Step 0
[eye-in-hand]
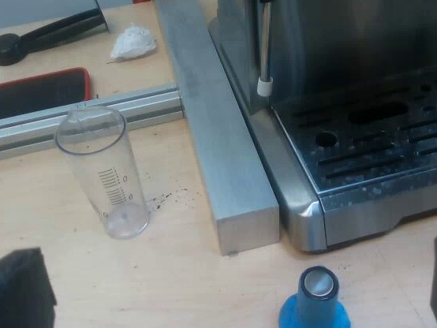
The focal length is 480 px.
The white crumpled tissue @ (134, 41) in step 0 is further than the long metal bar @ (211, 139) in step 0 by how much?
I'd say 181 millimeters.
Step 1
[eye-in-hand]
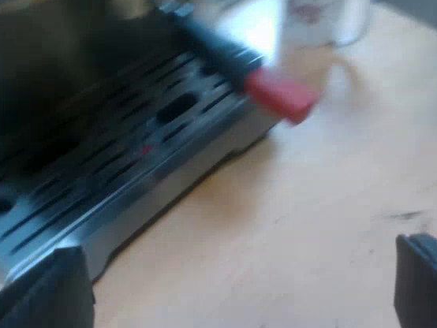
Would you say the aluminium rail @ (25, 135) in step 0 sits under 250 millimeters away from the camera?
no
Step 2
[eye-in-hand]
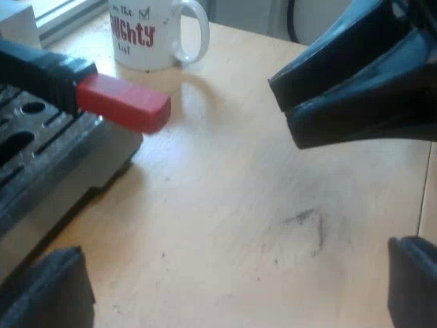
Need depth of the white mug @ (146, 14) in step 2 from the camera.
I'd say 519 millimeters.
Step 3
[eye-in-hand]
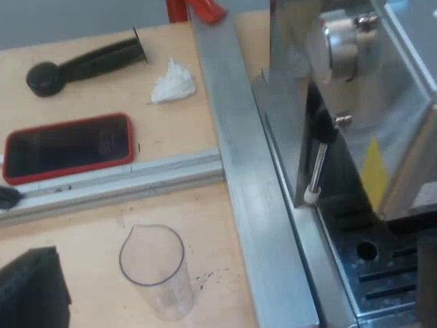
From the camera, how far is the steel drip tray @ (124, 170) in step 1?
393 millimeters or so.
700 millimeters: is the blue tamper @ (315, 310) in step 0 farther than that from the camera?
no
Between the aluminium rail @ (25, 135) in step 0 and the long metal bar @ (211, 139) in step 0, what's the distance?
About 207 millimeters, straight-line.
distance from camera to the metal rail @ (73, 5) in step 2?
The depth is 632 millimeters.
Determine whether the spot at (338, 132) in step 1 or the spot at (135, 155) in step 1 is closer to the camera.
The spot at (135, 155) in step 1 is closer to the camera.
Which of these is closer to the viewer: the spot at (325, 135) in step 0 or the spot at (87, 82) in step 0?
The spot at (325, 135) in step 0 is the nearer one.
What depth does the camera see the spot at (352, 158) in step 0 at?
388 millimeters.
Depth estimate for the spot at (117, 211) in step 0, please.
Approximately 397 millimeters.
